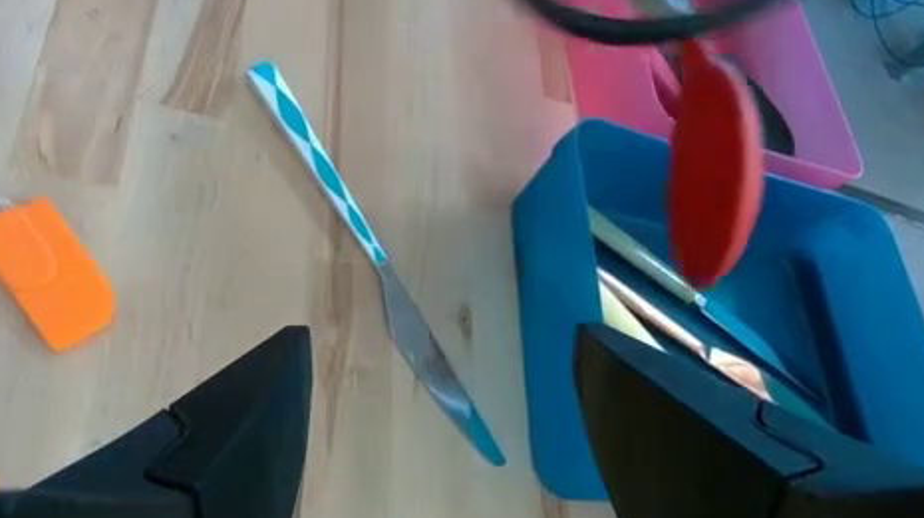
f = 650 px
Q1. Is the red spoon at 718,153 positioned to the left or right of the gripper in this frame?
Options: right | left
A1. right

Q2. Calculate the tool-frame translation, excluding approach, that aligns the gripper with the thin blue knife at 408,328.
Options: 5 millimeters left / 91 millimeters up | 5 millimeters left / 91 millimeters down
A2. 5 millimeters left / 91 millimeters down

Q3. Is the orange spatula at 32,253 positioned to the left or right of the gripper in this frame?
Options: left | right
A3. left

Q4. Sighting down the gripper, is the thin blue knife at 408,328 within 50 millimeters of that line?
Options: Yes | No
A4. No

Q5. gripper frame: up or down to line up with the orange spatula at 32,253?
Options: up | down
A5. down

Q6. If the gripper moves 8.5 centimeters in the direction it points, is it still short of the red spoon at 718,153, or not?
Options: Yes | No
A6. Yes

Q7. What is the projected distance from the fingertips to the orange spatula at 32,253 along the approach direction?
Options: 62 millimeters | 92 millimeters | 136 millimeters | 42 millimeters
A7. 136 millimeters

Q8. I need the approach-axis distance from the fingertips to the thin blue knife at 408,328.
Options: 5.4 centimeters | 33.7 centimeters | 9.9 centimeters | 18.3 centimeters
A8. 18.3 centimeters

